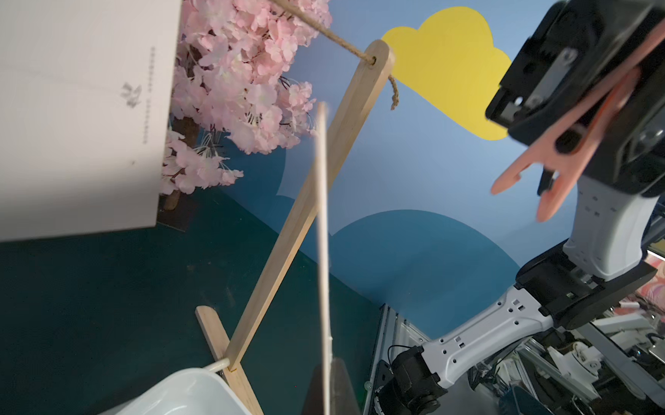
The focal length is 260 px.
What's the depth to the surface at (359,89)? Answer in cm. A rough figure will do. About 23 centimeters.
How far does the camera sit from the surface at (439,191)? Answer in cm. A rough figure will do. About 66 centimeters.
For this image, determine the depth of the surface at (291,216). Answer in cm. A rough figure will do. About 30 centimeters.
